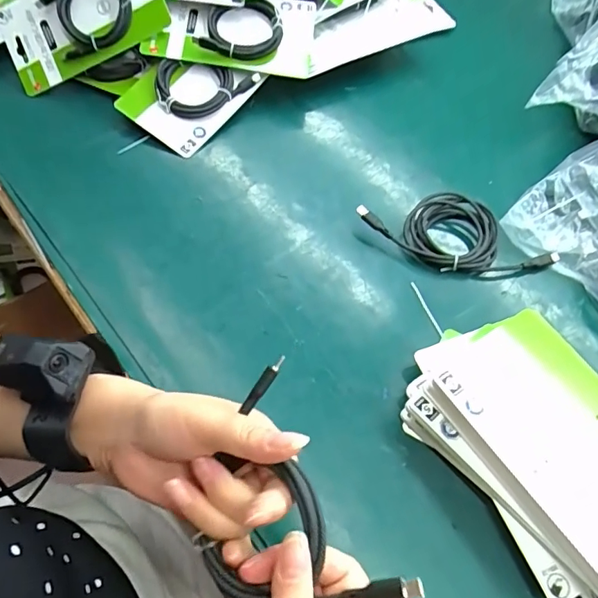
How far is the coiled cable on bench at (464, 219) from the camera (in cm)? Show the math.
Edge pixels: (356, 209), (558, 259)
Actual span ≈ 19.5 cm
Span in pixels = √((558 − 356)² + (259 − 209)²) = 208 px
Focal length ≈ 480 px
Distance = focal length × actual span / span in pixels = 480 × 19.5 / 208 = 45.0 cm
